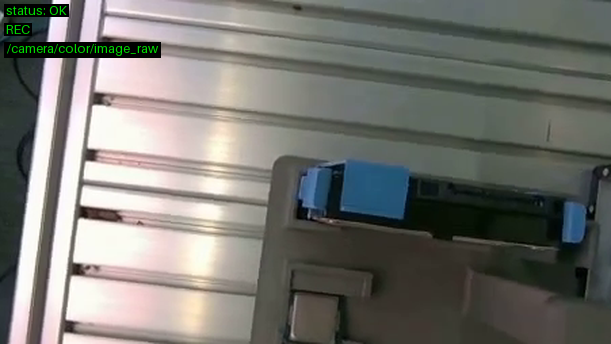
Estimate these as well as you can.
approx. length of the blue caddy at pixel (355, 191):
12 cm
